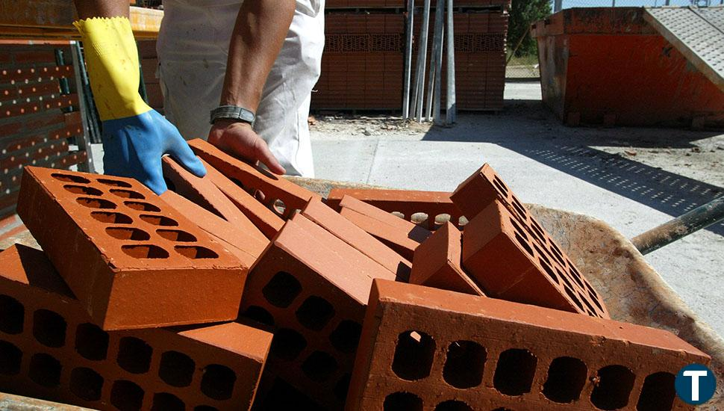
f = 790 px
Operator: How much farther from the camera is the blue latex glove at (145, 149) than the red clay brick at (128, 252), in centimetres?
Robot: 21.4
Operator: camera to the silver wristwatch at (233, 113) distance pls
(Unit: centimetres)
Robot: 110.6
Operator: Would you say the point at (215, 322) is behind the yellow rubber glove at (128, 107), depth-wise, from the camera's view?
Robot: No
Operator: closer to camera: the point at (241, 75) or the point at (332, 279)?
Robot: point at (332, 279)
Operator: The point at (507, 291): less than 90 cm from camera?
Robot: Yes
